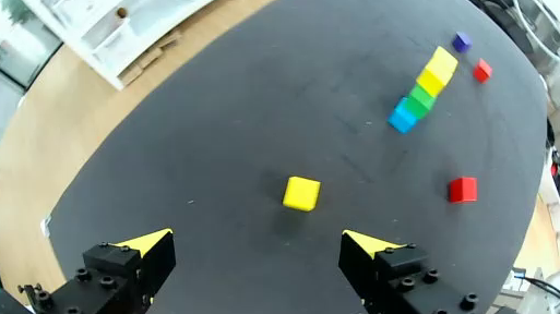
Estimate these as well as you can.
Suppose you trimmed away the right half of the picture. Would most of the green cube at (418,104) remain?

no

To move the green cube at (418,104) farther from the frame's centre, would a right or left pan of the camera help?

left

